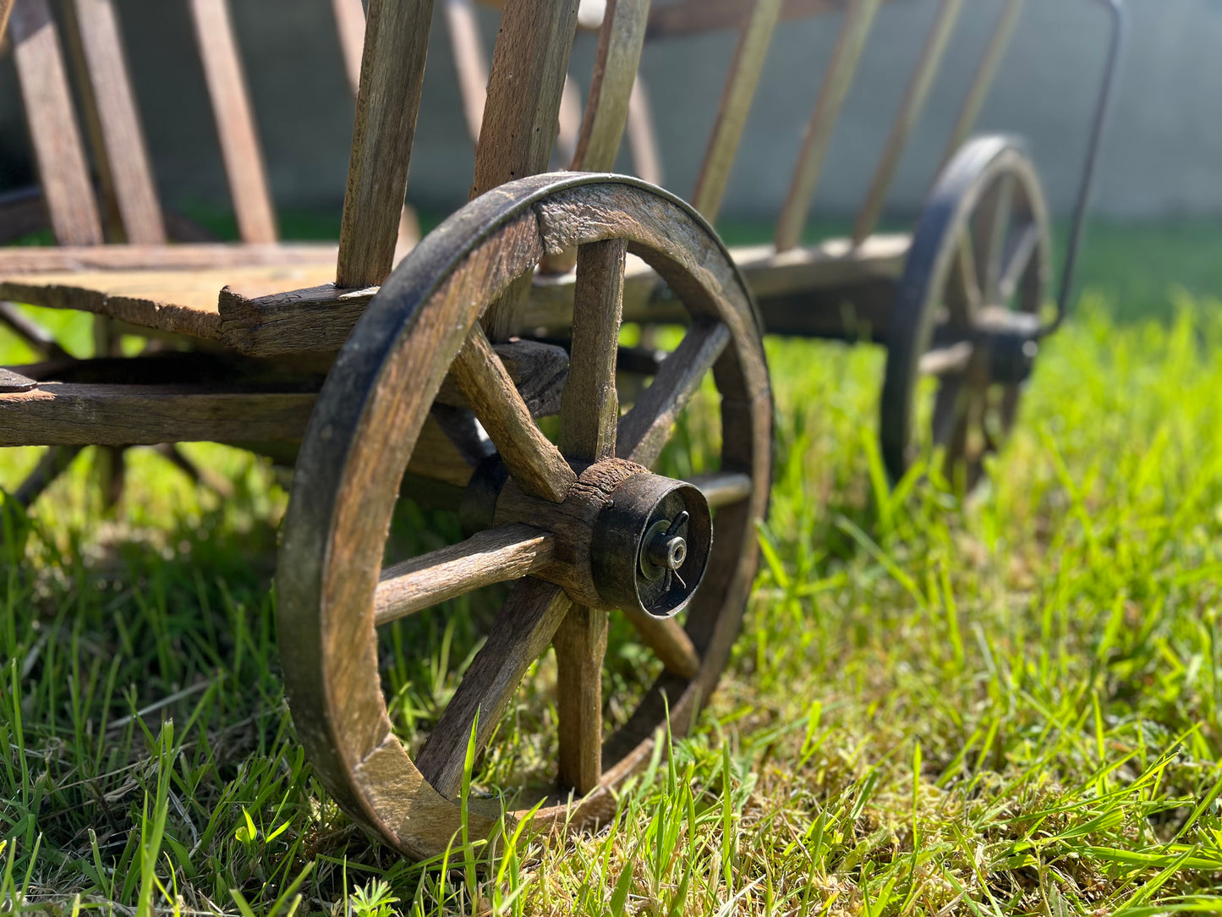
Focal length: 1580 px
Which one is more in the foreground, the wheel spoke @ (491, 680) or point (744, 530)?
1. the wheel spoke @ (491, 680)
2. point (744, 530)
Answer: 1. the wheel spoke @ (491, 680)
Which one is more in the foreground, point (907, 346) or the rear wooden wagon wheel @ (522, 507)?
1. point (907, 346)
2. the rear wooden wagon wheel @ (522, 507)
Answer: 2. the rear wooden wagon wheel @ (522, 507)
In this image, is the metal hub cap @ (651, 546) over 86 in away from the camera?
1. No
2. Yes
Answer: 1. No
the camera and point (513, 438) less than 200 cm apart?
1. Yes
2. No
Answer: 1. Yes
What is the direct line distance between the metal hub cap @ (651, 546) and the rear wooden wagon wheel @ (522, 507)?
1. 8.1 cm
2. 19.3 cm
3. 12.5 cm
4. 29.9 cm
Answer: 1. 8.1 cm
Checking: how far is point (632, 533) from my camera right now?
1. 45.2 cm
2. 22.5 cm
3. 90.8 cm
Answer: 3. 90.8 cm
